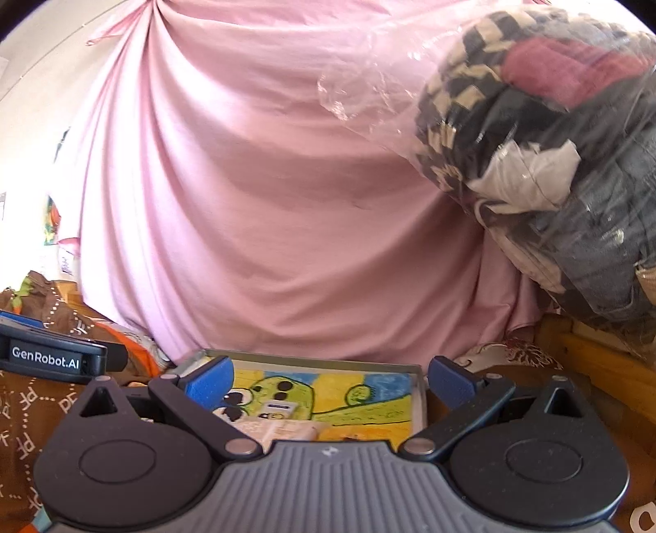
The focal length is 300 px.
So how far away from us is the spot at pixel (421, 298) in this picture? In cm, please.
Close to 43.9 centimeters.
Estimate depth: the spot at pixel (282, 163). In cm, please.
Maybe 45.9 centimeters.
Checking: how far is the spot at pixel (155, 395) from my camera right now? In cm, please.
The spot at pixel (155, 395) sits about 7.2 centimeters away.
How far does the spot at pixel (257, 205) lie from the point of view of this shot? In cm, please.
Roughly 47.6 centimeters from the viewpoint.
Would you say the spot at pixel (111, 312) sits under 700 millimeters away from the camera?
Yes.
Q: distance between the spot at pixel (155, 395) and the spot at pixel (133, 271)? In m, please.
~0.488 meters
